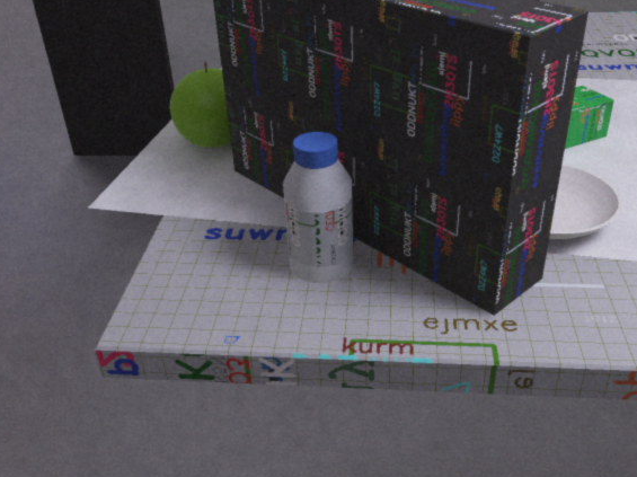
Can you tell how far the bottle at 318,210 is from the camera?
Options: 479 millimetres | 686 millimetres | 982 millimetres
479 millimetres
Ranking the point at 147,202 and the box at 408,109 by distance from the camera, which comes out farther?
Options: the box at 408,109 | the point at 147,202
the point at 147,202
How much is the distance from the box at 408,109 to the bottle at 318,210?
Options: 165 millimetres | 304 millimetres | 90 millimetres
90 millimetres
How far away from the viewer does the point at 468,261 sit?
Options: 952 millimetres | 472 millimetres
472 millimetres
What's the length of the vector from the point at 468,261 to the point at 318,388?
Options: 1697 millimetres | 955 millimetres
955 millimetres
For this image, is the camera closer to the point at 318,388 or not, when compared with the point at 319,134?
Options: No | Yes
No
